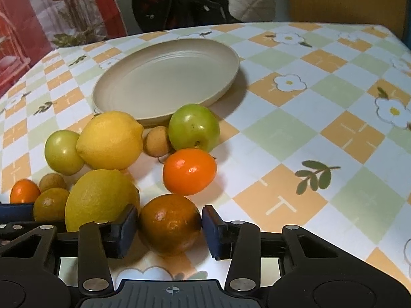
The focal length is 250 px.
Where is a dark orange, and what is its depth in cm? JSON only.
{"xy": [169, 223], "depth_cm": 14.3}
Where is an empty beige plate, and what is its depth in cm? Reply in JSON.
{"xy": [167, 76], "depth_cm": 34.3}
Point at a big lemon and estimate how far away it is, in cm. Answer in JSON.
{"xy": [101, 200], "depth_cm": 16.9}
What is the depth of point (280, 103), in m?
0.26
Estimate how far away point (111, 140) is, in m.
0.22
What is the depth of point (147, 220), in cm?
14.8
